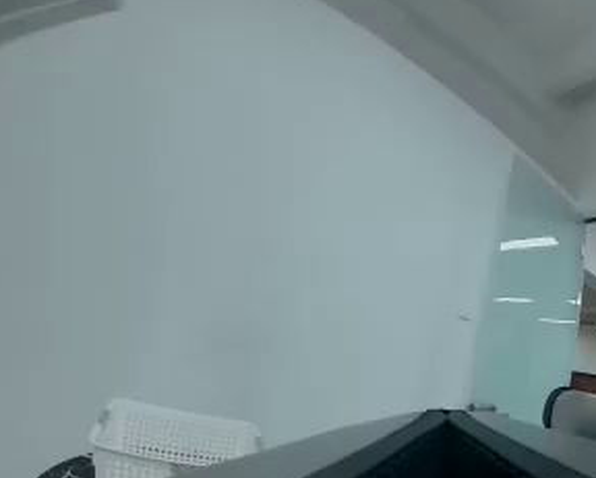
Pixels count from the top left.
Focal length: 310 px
**Question:** The spot at pixel (572, 197) vs the spot at pixel (328, 112): is the first one nearer the camera?
A. Yes
B. No
**Answer:** B. No

**Question:** How far is the spot at pixel (292, 431) located from the spot at pixel (572, 197)?
A. 2.14 meters
B. 3.83 meters
**Answer:** A. 2.14 meters

**Question:** Which has more distance from the camera: the spot at pixel (267, 321) or the spot at pixel (423, 234)?
A. the spot at pixel (423, 234)
B. the spot at pixel (267, 321)
**Answer:** A. the spot at pixel (423, 234)

**Question:** the spot at pixel (292, 431) or the spot at pixel (524, 214) nearer to camera
A. the spot at pixel (524, 214)
B. the spot at pixel (292, 431)
**Answer:** B. the spot at pixel (292, 431)

**Question:** How much distance separates the camera from the spot at pixel (230, 48)?
A. 1.21 meters
B. 2.26 meters
C. 4.23 meters
**Answer:** A. 1.21 meters

